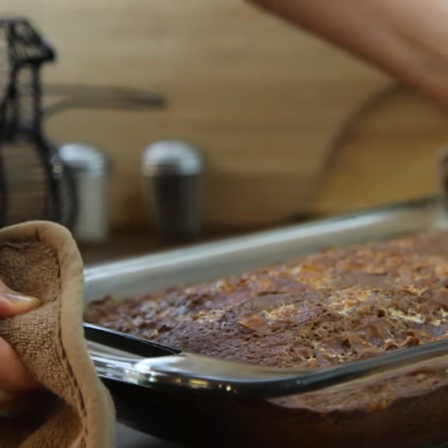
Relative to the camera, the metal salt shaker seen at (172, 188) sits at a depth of 125.8 centimetres.
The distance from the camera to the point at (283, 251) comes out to 91.6 centimetres.
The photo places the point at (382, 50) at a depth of 84.5 centimetres.
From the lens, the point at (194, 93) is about 133.5 centimetres away.
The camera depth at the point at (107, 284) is 82.5 centimetres.
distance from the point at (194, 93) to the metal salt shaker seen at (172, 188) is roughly 12.3 centimetres
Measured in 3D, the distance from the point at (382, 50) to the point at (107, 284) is 22.0 centimetres.
